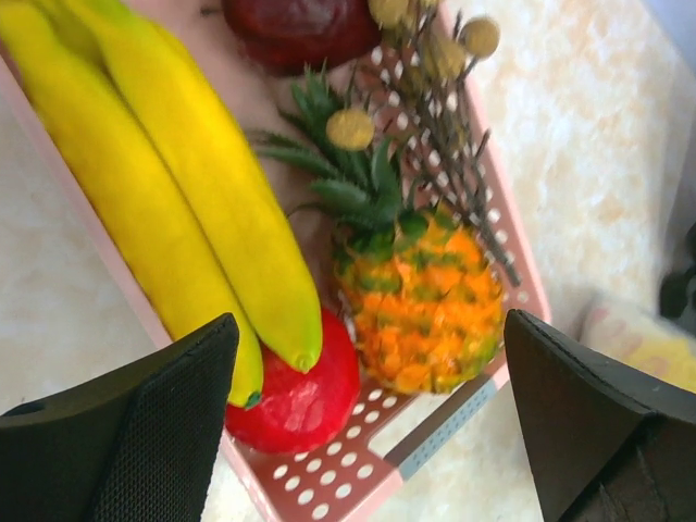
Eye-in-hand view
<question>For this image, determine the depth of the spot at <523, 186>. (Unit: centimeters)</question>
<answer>In camera coordinates, the spot at <523, 186> has a depth of 40.9 centimeters.</answer>
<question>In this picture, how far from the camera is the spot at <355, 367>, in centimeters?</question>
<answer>Relative to the camera, the spot at <355, 367> sits at a depth of 24.9 centimeters.</answer>
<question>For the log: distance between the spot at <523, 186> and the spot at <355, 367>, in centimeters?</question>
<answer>The estimated distance from the spot at <355, 367> to the spot at <523, 186> is 25.3 centimeters.</answer>
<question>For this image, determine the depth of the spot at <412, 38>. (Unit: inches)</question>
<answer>From where the picture was taken, the spot at <412, 38> is about 9.4 inches away.</answer>
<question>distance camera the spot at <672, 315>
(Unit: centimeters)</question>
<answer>The spot at <672, 315> is at a depth of 51.2 centimeters.</answer>
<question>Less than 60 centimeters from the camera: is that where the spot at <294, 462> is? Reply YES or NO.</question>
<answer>YES.</answer>
